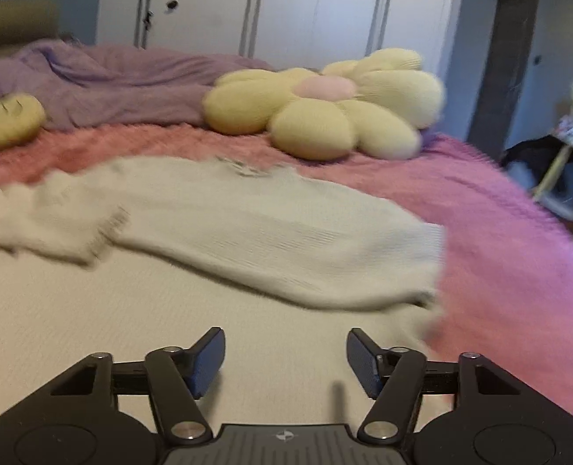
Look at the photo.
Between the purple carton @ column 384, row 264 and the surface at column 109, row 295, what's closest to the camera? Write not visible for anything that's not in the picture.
not visible
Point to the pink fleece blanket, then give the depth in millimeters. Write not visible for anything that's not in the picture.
column 521, row 259, 335 millimeters
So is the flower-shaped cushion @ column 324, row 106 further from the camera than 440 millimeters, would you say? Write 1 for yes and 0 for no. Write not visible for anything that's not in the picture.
1
